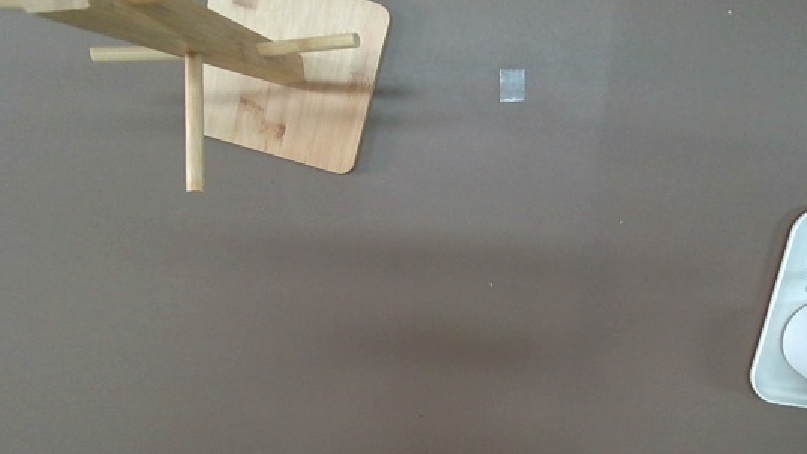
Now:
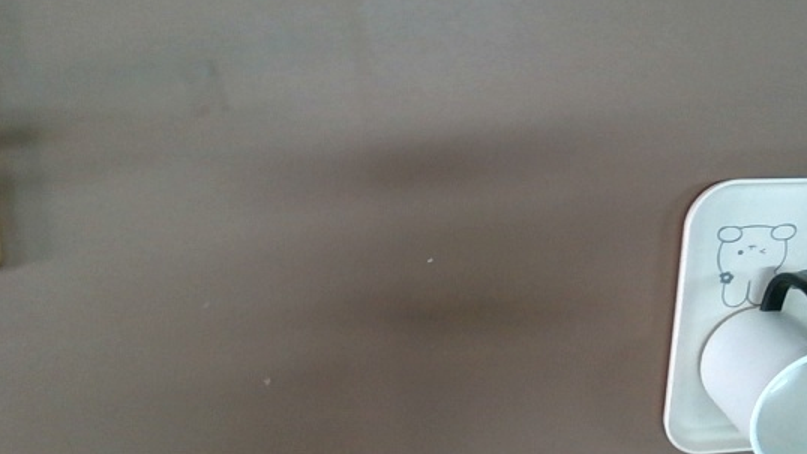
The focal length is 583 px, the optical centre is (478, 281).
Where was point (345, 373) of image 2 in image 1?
[544, 290]
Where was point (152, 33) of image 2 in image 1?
[493, 46]
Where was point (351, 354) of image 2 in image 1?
[552, 276]
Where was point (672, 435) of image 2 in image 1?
[755, 384]
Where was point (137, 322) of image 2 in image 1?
[421, 225]
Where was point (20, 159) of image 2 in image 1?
[390, 106]
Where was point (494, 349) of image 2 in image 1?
[646, 293]
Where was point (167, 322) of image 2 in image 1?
[440, 229]
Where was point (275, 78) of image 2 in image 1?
[557, 86]
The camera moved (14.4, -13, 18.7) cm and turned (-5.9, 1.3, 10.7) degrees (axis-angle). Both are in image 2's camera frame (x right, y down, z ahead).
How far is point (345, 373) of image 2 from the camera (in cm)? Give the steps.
Same point in image 1: (544, 290)
Lens distortion: small
Corrected for the turn = (544, 290) rotated by (5.9, -1.3, -10.7) degrees = (526, 219)
Shift in x = 526 - 345 = 181 px
Pixels from centre = 526 - 478 = 48 px
Depth = (focal length × move right - pixels from centre × move ahead) / shift = (583 × 14.4 - 48 × 18.7) / 181 = (8395.2 - 897.6) / 181 = 7497.6 / 181 = 41.4 cm
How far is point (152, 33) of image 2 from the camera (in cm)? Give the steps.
Same point in image 1: (493, 46)
Lens distortion: small
Corrected for the turn = (493, 46) rotated by (5.9, -1.3, -10.7) degrees = (428, -24)
Shift in x = 428 - 152 = 276 px
Pixels from centre = 428 - 478 = -50 px
Depth = (focal length × move right - pixels from centre × move ahead) / shift = (583 × 14.4 - (-50) × 18.7) / 276 = (8395.2 - (-935)) / 276 = 9330.2 / 276 = 33.8 cm
